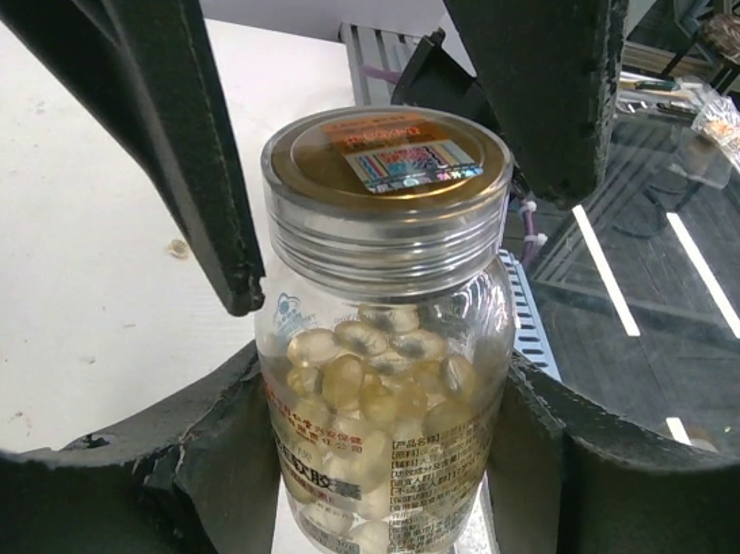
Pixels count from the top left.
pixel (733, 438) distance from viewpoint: 15.6 in
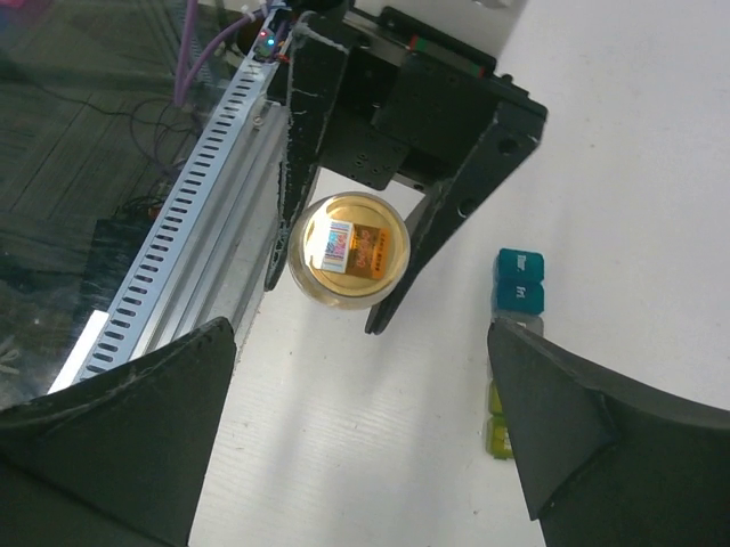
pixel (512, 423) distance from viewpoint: 5.0 in
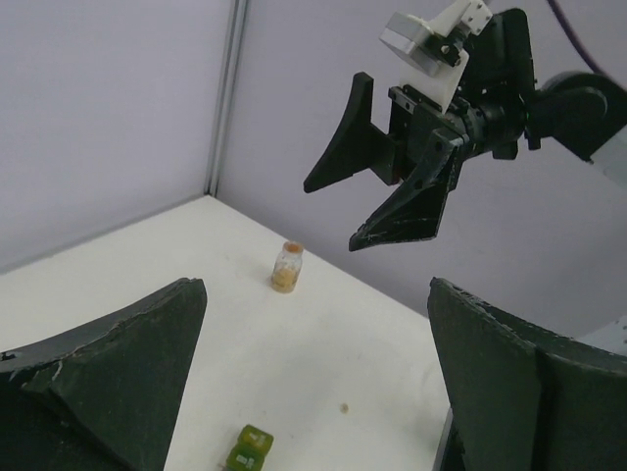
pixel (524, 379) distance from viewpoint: 3.1 in
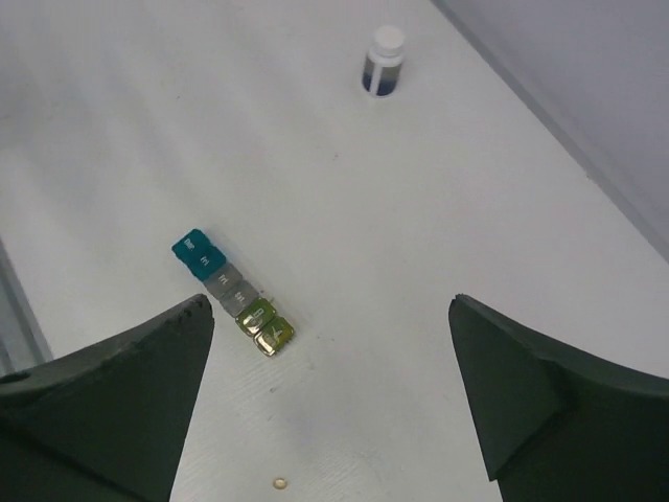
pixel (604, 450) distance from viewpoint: 2.6 in
